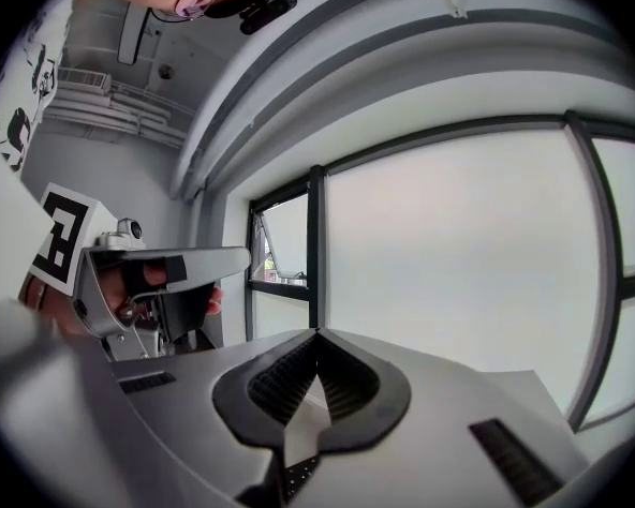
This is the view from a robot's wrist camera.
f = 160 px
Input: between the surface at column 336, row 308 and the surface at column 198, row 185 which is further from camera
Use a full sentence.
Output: In this photo, of the surface at column 336, row 308 and the surface at column 198, row 185, the more distant one is the surface at column 198, row 185.
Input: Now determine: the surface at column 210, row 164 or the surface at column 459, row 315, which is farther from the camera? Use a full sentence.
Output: In terms of distance to the camera, between the surface at column 210, row 164 and the surface at column 459, row 315 the larger belongs to the surface at column 210, row 164.
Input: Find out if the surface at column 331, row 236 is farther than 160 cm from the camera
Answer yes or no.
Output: no
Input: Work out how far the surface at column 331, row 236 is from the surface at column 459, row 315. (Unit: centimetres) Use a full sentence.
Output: Between the surface at column 331, row 236 and the surface at column 459, row 315, the distance is 83.7 cm.
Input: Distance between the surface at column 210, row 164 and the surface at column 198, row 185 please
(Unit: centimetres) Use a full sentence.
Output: Going straight from the surface at column 210, row 164 to the surface at column 198, row 185 covers 50.5 cm.
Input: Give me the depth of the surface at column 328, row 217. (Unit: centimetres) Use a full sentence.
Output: In camera coordinates, the surface at column 328, row 217 has a depth of 108.1 cm.
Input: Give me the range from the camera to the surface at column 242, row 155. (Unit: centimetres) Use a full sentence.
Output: The surface at column 242, row 155 lies at roughly 121.8 cm from the camera.
